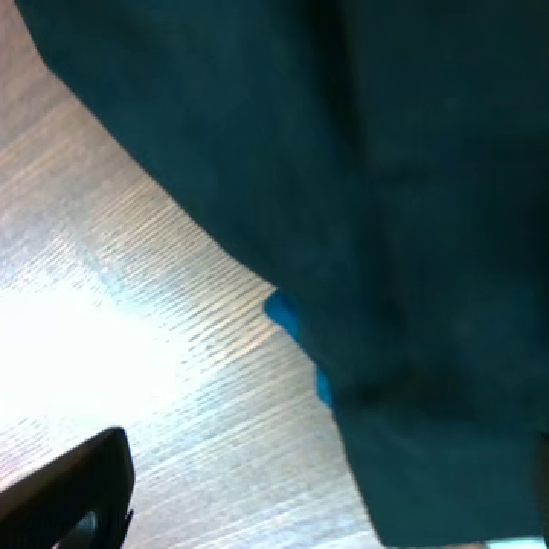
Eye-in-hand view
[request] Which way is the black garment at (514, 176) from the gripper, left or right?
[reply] Right
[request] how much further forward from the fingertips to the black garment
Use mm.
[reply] Around 29 millimetres
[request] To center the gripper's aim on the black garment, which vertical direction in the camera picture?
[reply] Up
